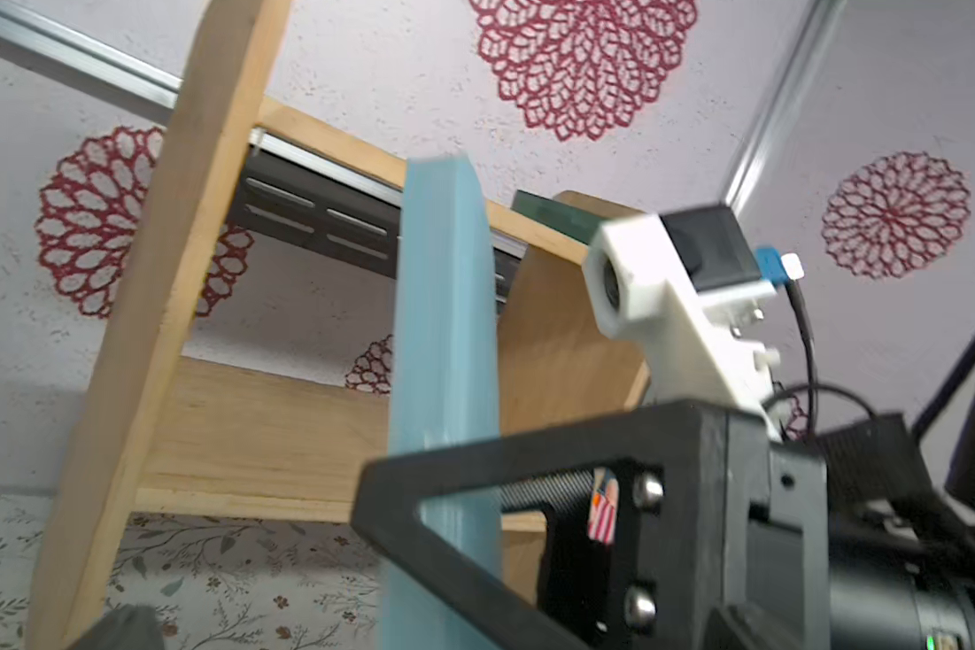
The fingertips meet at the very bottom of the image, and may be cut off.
1. How long is a straight line from the fingertips to the case near [443, 419]?
around 0.054 metres
